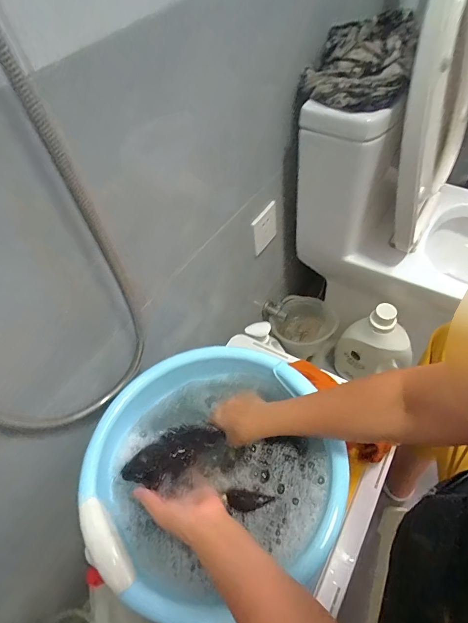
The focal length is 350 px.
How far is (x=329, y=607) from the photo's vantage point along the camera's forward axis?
0.47 meters

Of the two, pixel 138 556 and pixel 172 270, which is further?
pixel 172 270

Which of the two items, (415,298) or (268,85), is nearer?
(268,85)

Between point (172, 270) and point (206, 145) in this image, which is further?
point (172, 270)

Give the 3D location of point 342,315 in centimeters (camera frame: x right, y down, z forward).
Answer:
(31.4, 1.4, 100.6)

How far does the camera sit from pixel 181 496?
1.542 feet

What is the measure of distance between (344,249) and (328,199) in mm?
149

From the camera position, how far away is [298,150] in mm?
692

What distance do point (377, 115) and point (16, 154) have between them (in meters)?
0.53

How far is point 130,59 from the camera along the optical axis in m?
0.70

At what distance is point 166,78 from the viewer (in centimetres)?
71.2

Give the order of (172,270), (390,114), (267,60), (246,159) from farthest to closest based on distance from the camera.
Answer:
1. (172,270)
2. (246,159)
3. (267,60)
4. (390,114)

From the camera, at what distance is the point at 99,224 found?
0.39m

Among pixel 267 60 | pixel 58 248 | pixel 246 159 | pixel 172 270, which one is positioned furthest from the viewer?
pixel 172 270

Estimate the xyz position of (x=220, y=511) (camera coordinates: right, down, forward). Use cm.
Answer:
(-1.5, 24.2, 41.3)

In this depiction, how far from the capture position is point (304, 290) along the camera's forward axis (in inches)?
39.14

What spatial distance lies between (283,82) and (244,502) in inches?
28.43

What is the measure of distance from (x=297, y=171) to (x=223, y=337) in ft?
1.64

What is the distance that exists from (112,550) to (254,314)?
684 millimetres

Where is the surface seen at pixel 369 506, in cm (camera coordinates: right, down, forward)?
(21.9, 31.5, 54.1)

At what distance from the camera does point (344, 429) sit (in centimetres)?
40.0

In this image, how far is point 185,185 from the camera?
33.24 inches

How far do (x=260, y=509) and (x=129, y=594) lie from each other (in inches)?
6.81
